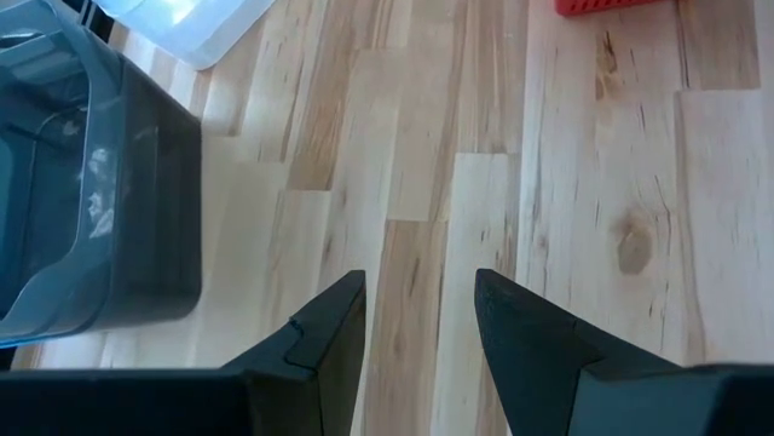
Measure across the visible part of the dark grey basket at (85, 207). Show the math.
Real size ≈ 18.1 cm
Edge pixels: (100, 39), (100, 327)
Size in the image = 327 − 39 = 288 px
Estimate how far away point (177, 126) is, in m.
0.309
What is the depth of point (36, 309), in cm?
19.0
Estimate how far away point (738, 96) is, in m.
0.233
